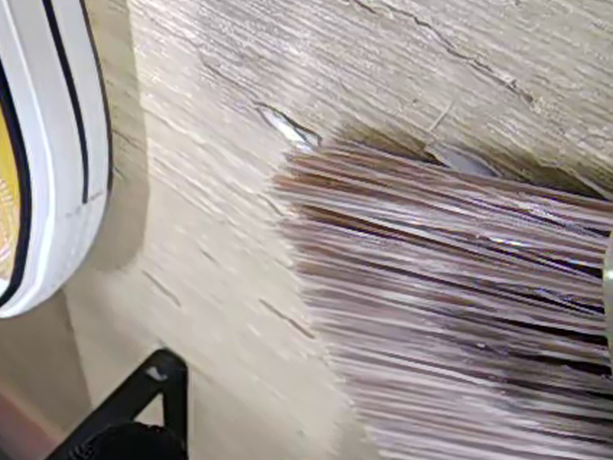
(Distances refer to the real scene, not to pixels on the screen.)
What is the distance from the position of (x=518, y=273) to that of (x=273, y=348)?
120 mm

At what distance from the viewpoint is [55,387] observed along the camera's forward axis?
1.479 feet

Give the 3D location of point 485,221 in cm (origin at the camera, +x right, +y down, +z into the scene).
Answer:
(3.1, -0.1, 15.7)

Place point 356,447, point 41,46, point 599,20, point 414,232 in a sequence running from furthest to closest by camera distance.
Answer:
point 356,447 > point 41,46 > point 414,232 > point 599,20

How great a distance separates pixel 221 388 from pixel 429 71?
17.9cm

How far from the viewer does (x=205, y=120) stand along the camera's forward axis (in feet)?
0.693

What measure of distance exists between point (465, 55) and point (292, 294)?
9.9cm

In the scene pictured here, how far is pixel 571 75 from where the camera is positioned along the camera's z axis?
0.149 metres

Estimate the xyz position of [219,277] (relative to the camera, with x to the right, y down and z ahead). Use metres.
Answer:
(-0.028, 0.015, 0.256)

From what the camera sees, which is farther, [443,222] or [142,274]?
[142,274]

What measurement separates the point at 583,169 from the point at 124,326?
217mm

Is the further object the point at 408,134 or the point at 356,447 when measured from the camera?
the point at 356,447

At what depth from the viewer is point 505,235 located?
0.512 feet

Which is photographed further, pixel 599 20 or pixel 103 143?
pixel 103 143

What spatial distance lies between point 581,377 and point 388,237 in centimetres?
4.4

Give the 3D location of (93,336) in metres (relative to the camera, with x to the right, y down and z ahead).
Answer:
(-0.100, 0.049, 0.362)

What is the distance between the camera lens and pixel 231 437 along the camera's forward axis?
33.4 centimetres

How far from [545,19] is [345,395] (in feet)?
0.470

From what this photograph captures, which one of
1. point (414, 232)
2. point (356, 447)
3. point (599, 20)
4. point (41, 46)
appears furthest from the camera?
point (356, 447)

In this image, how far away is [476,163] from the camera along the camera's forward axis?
0.170 m

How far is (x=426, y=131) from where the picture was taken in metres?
0.173

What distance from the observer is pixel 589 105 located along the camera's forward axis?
0.491ft

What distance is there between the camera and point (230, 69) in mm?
194
